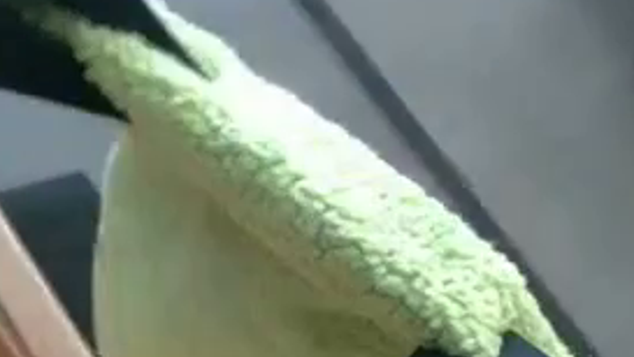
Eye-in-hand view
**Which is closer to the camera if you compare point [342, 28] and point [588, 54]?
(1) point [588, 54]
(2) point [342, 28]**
2

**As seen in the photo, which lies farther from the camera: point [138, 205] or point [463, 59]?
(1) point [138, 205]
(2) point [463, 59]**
2

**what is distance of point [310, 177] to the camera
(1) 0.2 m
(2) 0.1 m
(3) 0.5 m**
2

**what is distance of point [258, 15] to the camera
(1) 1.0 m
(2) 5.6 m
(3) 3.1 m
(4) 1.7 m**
4

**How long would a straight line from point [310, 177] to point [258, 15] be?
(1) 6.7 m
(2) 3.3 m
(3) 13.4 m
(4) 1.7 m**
4

